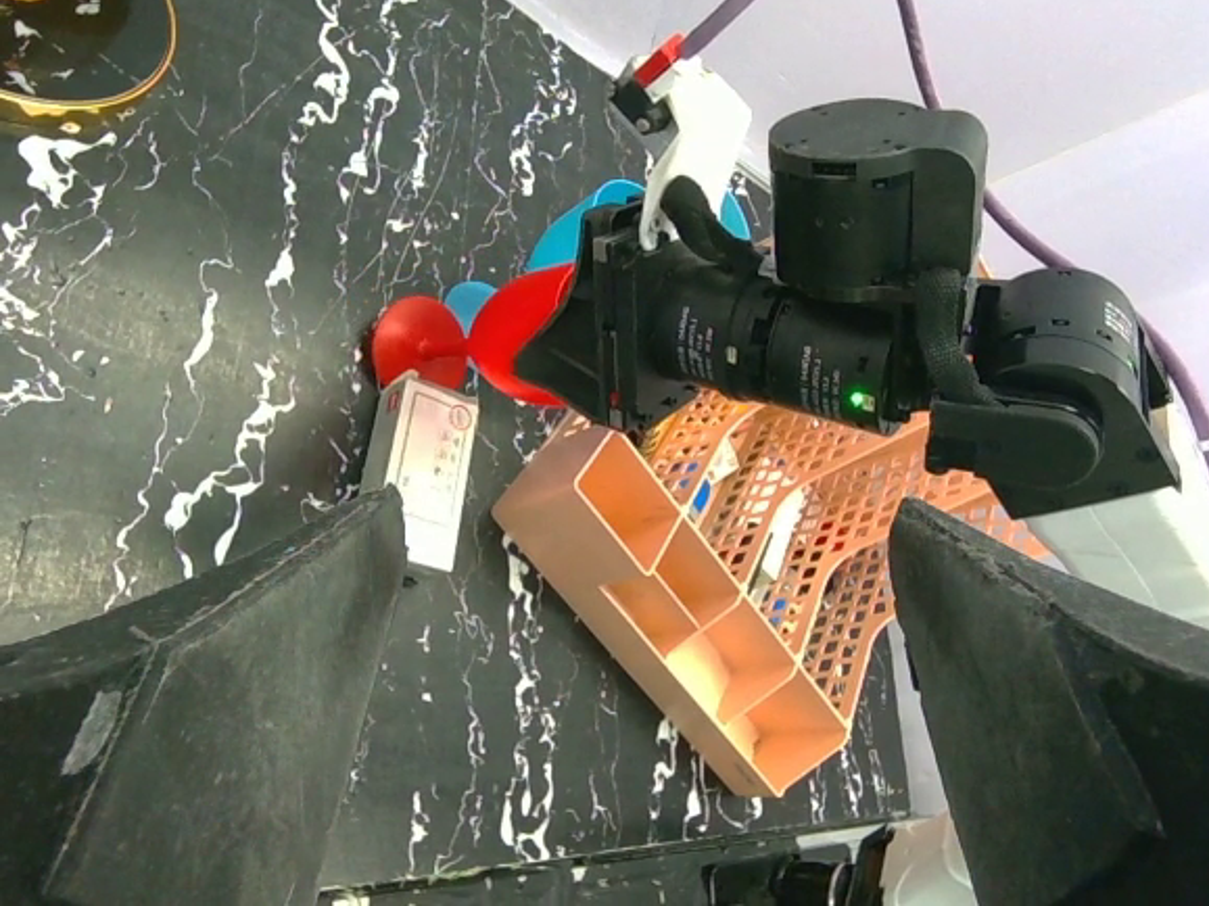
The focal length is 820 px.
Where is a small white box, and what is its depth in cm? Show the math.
Pixel: (420, 451)
Endpoints: (367, 462), (465, 479)
Span in the image = √((465 − 367)² + (479 − 462)²) = 99 px
Physical span ≈ 6.0 cm
Depth = focal length × physical span ÷ span in the image = 820 × 6.0 ÷ 99 = 49.7 cm
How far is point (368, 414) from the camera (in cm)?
51.8
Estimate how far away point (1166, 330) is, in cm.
86.2
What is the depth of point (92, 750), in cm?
6.8
